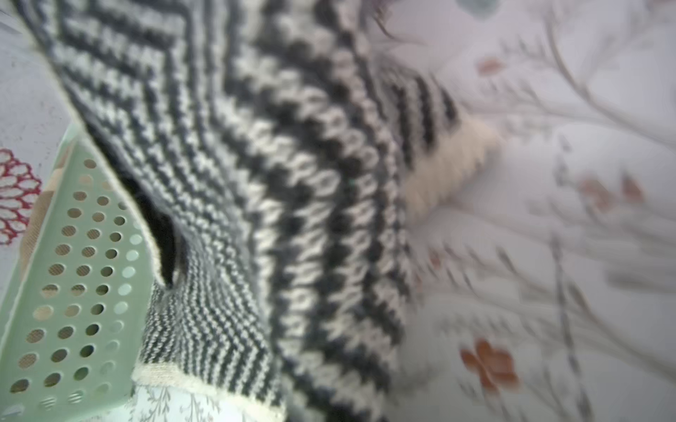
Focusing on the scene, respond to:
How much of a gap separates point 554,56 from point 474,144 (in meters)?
0.043

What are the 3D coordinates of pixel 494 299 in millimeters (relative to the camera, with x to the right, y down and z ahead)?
(53, 29, 79)

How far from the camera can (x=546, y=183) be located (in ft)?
0.255

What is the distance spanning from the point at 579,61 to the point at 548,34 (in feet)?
0.050

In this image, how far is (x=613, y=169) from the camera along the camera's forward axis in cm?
7.0

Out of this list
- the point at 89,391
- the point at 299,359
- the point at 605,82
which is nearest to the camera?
the point at 299,359

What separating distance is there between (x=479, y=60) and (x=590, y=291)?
87 mm

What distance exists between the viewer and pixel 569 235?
7.2 cm

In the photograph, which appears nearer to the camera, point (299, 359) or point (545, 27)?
point (299, 359)

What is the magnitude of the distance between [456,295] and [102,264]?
282 millimetres

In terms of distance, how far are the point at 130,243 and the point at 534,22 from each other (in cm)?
32.5

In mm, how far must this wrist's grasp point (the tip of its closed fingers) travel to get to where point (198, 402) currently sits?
129

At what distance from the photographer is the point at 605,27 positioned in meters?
0.078

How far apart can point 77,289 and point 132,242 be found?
1.98 inches

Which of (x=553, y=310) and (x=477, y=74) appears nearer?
(x=553, y=310)

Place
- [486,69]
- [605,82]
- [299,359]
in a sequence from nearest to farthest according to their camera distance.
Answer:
[299,359]
[605,82]
[486,69]

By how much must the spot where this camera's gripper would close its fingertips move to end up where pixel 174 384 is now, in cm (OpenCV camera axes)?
(-10.4, 5.6, 5.6)

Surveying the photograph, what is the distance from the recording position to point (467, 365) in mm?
79

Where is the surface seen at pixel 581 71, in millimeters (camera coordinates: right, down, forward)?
(83, -43, 79)

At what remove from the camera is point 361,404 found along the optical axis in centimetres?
5.8

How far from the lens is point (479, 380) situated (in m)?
0.076

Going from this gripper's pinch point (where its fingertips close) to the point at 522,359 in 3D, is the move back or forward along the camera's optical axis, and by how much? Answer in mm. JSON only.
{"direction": "back", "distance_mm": 24}

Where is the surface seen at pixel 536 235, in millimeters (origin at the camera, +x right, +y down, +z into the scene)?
(65, 9, 76)

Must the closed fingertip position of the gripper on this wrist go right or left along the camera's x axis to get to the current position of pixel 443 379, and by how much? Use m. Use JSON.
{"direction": "right", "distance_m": 0.037}

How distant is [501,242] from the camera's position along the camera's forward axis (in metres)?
0.081

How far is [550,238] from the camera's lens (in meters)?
0.074
